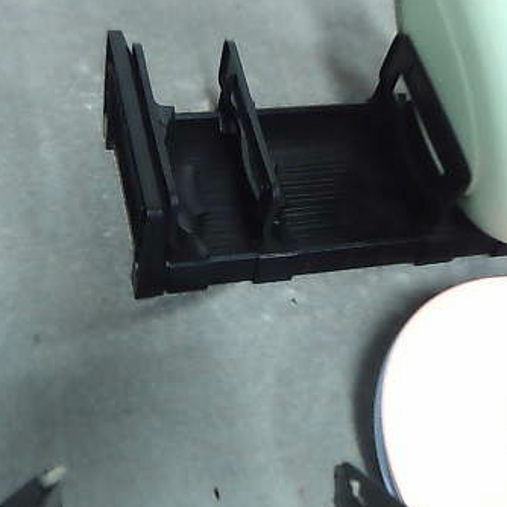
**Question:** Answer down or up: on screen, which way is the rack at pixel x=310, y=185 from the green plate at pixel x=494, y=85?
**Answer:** Down.

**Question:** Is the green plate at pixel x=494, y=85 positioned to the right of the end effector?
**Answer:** Yep.

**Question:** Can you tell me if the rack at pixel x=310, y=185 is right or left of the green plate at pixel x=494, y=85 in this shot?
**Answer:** Left.

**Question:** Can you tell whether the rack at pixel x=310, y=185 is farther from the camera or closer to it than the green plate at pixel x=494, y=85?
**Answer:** Farther.

